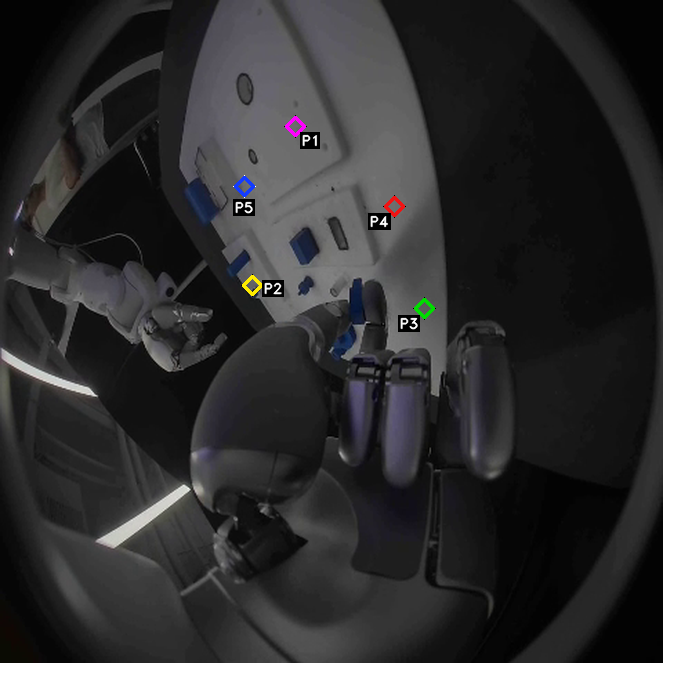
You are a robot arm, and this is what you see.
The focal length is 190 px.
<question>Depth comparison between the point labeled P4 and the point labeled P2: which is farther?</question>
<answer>point labeled P2</answer>
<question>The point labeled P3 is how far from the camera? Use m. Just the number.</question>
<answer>0.148</answer>
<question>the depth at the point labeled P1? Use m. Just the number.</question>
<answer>0.096</answer>
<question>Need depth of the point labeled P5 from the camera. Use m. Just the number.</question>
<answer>0.183</answer>
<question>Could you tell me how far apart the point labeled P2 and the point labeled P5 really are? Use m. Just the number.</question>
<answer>0.186</answer>
